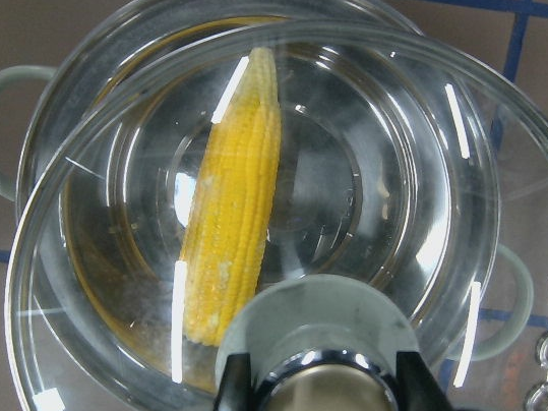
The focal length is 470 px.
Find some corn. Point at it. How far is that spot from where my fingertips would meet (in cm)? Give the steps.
Where the fingertips would meet: pixel (322, 377), depth ≈ 16.0 cm
Corn: pixel (223, 247), depth ≈ 27.3 cm
Forward = object depth - fingertip depth = 27.3 - 16.0 = 11.3 cm
Right of the fingertips ≈ -4.9 cm
Down from the fingertips ≈ -3.4 cm
Straight-line distance = √(forward² + right² + down²) = √(11.3² + (-4.9)² + (-3.4)²) = 12.8 cm
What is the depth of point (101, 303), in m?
0.243
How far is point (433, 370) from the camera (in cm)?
28.6
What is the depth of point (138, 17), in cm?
21.8
